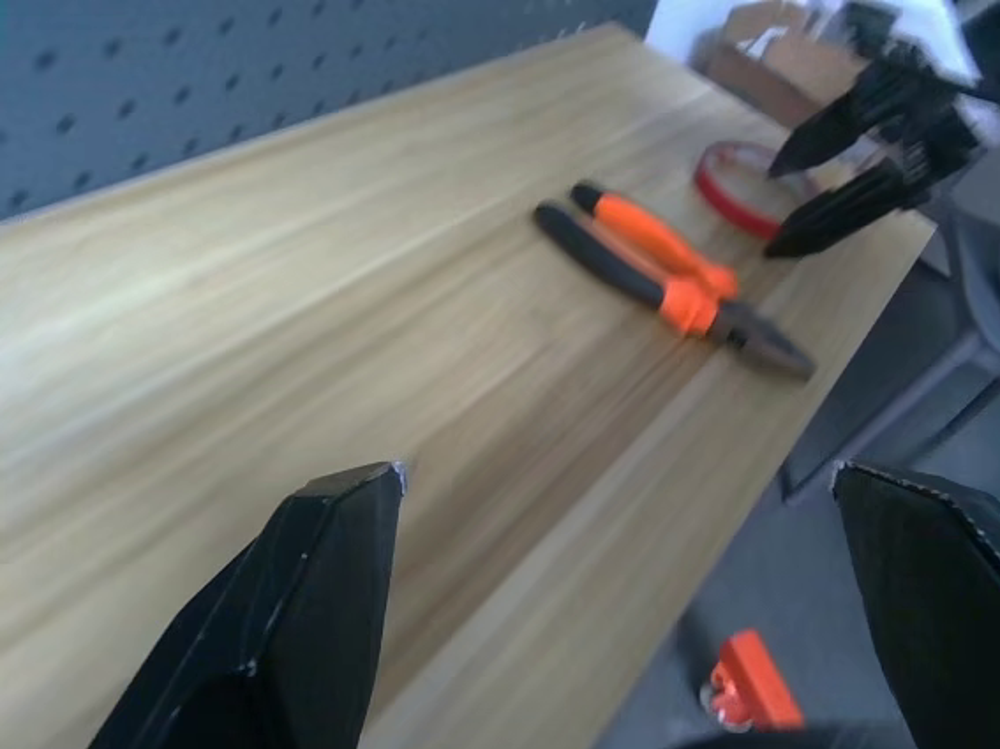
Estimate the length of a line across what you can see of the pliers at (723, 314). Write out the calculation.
Physical span ≈ 14.6 cm
Opposite edges: (581, 215), (810, 374)
Span in pixels = √((810 − 581)² + (374 − 215)²) = 279 px
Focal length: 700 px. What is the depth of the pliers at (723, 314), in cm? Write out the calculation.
Depth = focal length × physical span ÷ span in pixels = 700 × 14.6 ÷ 279 = 36.6 cm
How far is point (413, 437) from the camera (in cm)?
25.8
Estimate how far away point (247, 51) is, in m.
0.301
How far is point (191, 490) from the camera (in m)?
0.222
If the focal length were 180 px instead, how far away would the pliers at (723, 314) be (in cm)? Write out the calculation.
Depth = focal length × physical span ÷ span in pixels = 180 × 14.6 ÷ 279 = 9.4 cm
